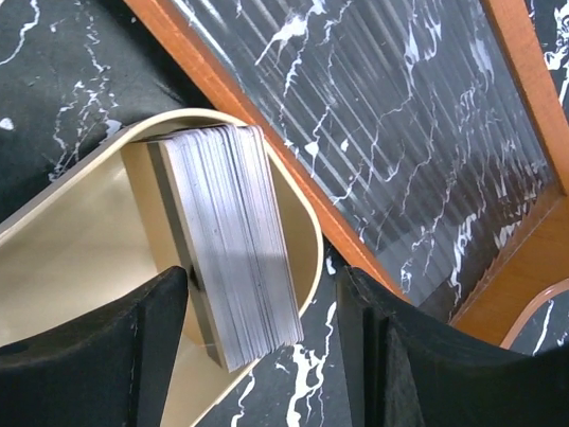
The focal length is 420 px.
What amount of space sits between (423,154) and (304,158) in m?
0.09

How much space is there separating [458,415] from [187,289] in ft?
0.35

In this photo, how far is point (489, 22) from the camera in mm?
251

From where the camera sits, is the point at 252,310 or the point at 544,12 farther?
the point at 544,12

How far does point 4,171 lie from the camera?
155 millimetres

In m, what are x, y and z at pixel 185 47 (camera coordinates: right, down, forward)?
(-0.036, -0.060, 0.152)

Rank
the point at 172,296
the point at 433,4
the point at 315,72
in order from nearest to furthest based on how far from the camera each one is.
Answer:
the point at 172,296 → the point at 315,72 → the point at 433,4

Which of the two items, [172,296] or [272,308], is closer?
[172,296]

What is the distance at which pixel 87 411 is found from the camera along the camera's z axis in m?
0.07

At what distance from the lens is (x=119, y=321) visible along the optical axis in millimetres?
91

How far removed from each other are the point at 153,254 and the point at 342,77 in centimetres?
13.1

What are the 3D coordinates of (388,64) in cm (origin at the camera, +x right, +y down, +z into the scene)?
(5.8, -8.3, 23.3)

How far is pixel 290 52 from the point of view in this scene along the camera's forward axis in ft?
0.67

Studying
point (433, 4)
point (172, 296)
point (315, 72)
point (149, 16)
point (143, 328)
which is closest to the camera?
point (143, 328)

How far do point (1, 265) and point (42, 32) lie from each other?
8.9 centimetres

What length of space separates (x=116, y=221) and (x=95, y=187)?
0.02 metres

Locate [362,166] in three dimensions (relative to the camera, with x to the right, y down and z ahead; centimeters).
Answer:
(4.4, -2.6, 23.7)

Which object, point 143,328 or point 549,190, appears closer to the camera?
point 143,328

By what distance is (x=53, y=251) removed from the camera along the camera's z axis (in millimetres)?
163

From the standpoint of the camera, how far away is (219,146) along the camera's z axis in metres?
0.14

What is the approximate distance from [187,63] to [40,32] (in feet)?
0.18

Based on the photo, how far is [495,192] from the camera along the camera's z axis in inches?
11.65

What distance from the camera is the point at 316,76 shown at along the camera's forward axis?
8.40 inches
